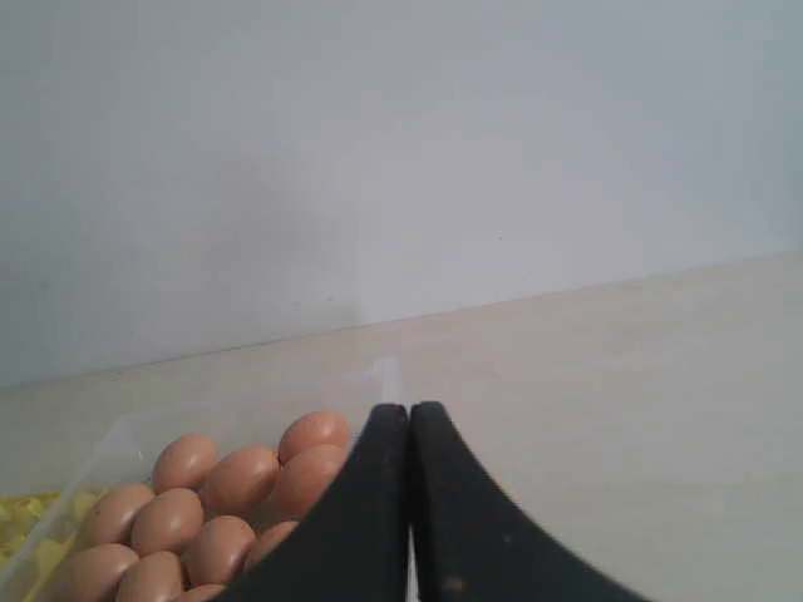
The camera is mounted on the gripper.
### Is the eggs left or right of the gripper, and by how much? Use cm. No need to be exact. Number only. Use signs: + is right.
-11

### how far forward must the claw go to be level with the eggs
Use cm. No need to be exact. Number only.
26

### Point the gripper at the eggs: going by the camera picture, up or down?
down

